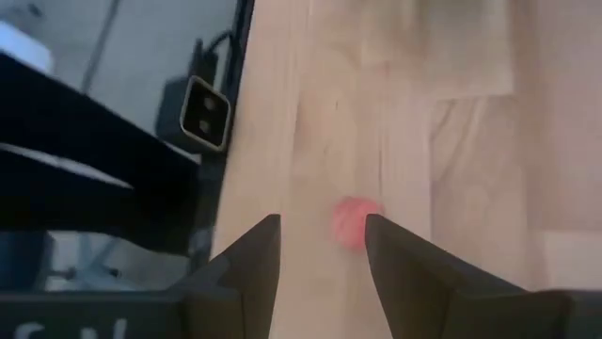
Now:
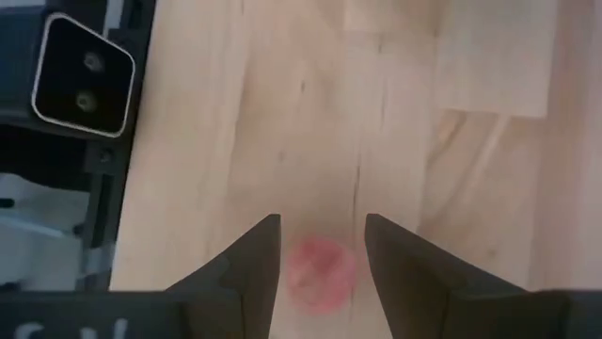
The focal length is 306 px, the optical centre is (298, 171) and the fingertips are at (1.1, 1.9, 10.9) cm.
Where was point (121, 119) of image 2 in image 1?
[222, 138]
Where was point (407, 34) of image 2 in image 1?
[404, 60]
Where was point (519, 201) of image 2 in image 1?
[506, 157]
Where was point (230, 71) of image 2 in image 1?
[289, 102]
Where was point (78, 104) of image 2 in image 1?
[200, 126]
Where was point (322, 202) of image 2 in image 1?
[355, 177]
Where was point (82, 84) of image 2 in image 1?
[202, 115]
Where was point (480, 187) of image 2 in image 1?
[472, 151]
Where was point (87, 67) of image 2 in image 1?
[206, 106]
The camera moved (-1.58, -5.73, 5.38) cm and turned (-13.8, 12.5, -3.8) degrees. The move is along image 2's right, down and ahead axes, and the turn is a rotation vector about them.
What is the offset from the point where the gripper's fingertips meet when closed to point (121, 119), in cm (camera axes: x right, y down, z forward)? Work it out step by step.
In image 1: (222, 138)
Lens distortion: small
Corrected for the turn = (222, 138) rotated by (13.8, -12.5, 3.8) degrees = (143, 45)
Shift in y = 45 - 119 = -74 px
Pixels from centre = 45 - 171 = -126 px
Depth = (focal length · move down - pixels from centre · move ahead) / shift = (306 · (-5.73) - (-126) · 5.38) / (-74) = (-1753.38 - (-677.88)) / (-74) = -1075.5 / (-74) = 14.5 cm
Right of the camera = (x - centre x) · depth / focal length = (121 - 298) · 14.5 / 306 = -8.4 cm
Down from the camera = (y - centre y) · depth / focal length = (119 - 171) · 14.5 / 306 = -2.5 cm
From the fingertips = (right, down, depth) - fingertips = (-8.4, -2.5, 14.5) - (1.1, 1.9, 10.9) = (-9.5, -4.4, 3.6) cm
If I closed now, would that point be between the fingertips? no
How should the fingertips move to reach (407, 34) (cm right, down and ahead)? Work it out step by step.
In image 1: (404, 60)
Lens distortion: small
Corrected for the turn = (404, 60) rotated by (13.8, -12.5, 3.8) degrees = (351, -18)
Shift in x = 351 - 407 = -56 px
Pixels from centre = 351 - 298 = 53 px
Depth = (focal length · move right - pixels from centre · move ahead) / shift = (306 · (-1.58) - 53 · 5.38) / (-56) = (-483.48 - 285.14) / (-56) = -768.62 / (-56) = 13.7 cm
Right of the camera = (x - centre x) · depth / focal length = (407 - 298) · 13.7 / 306 = 4.9 cm
Down from the camera = (y - centre y) · depth / focal length = (34 - 171) · 13.7 / 306 = -6.1 cm
From the fingertips = (right, down, depth) - fingertips = (4.9, -6.1, 13.7) - (1.1, 1.9, 10.9) = (3.8, -8.0, 2.8) cm
If I closed now, would that point be between the fingertips? no
